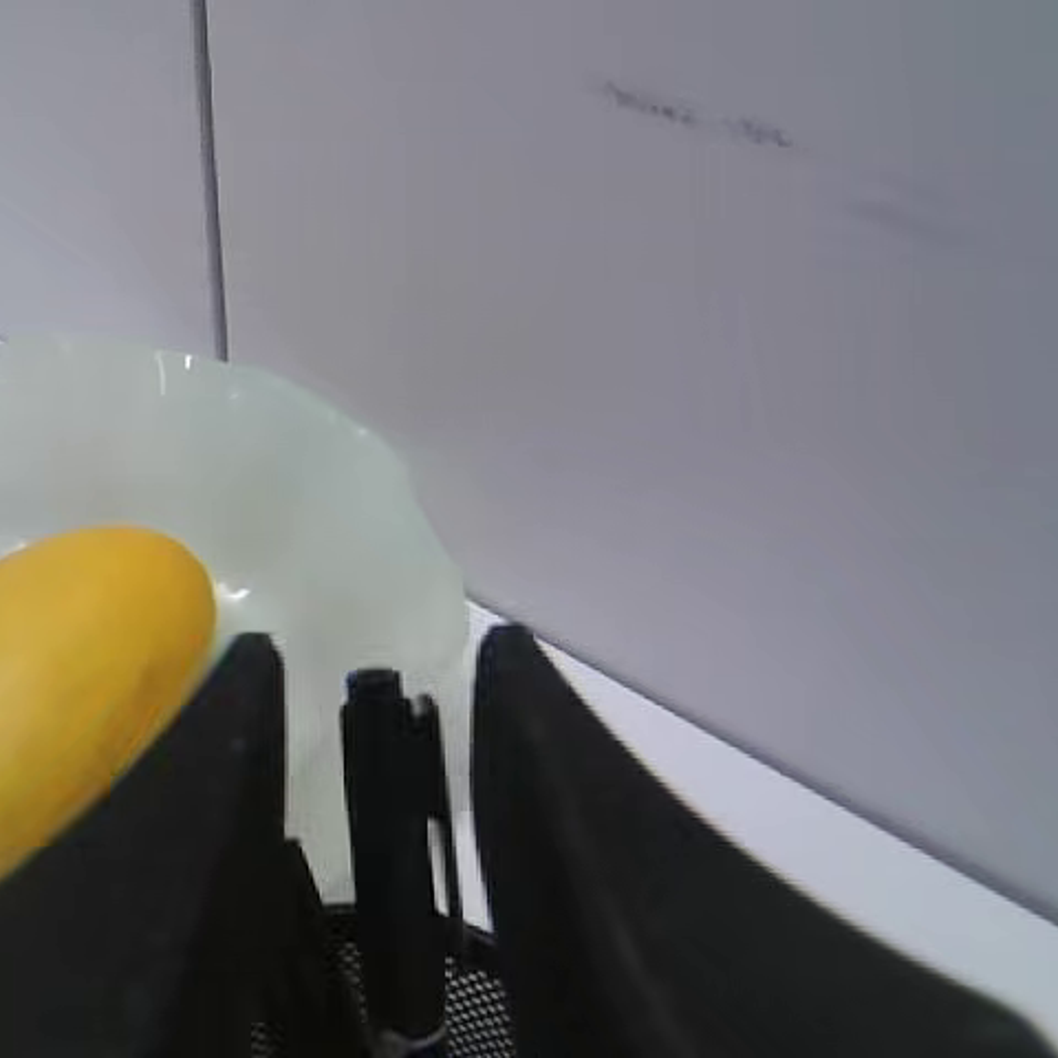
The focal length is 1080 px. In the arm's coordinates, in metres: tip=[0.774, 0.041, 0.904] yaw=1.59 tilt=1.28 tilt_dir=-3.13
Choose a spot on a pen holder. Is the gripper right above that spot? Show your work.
Pen holder: pixel (472, 1003)
Spot straight below the gripper: (386, 714)
Offset right in the picture ≈ 0.020 m
Offset up in the picture ≈ 0.020 m, after correcting for the viewing angle (in raw pixels, the point is below the landing spot)
Picture right, in the arm's axes = (cos(yaw), sin(yaw)) = (cos(1.59), sin(1.59)) = (-0.019, 1.000)
Picture up, in the arm's axes = (-sin(yaw), cos(yaw)) = (-1.000, -0.019)
Move = offset right * picture right + offset up * picture up = 0.020 * (-0.019, 1.000) + 0.020 * (-1.000, -0.019) = (-0.020, 0.020) m
New position = tip + move = (0.774, 0.041) + (-0.020, 0.020) = (0.754, 0.061) m
Distance to move = sqrt((-0.020)^2 + 0.020^2) = 0.028 m
Lined up (within 0.02 m)? 0.028 >= 0.02, so no
